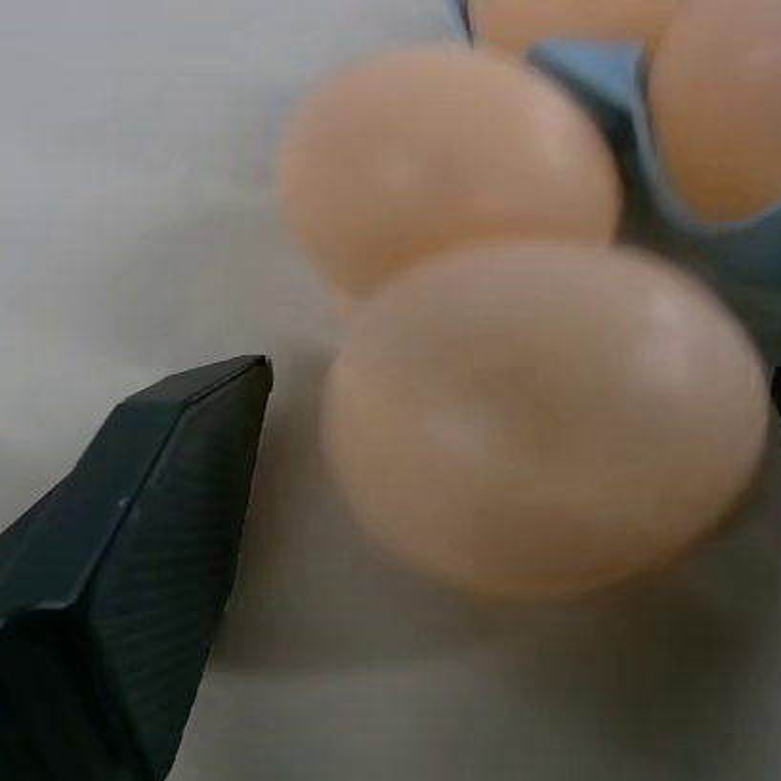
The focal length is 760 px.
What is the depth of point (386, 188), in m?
0.090
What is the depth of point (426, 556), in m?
0.074
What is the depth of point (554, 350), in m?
0.072
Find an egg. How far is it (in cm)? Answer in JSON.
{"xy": [428, 149], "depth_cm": 9.0}
